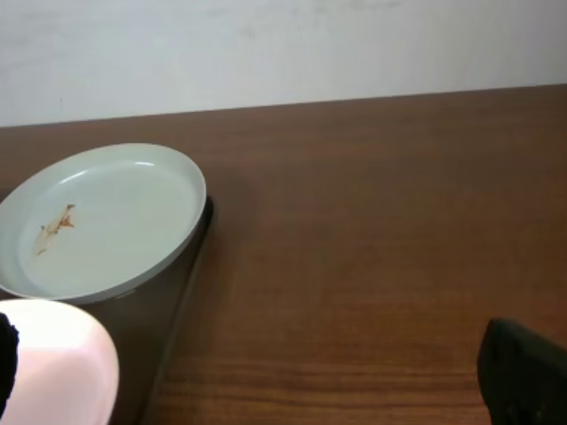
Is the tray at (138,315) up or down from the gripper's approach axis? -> down
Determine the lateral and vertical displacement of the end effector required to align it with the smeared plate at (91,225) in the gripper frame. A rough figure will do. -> 14 centimeters left / 15 centimeters down
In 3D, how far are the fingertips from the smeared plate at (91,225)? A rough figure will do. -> approx. 35 centimeters
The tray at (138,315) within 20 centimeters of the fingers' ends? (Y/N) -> N
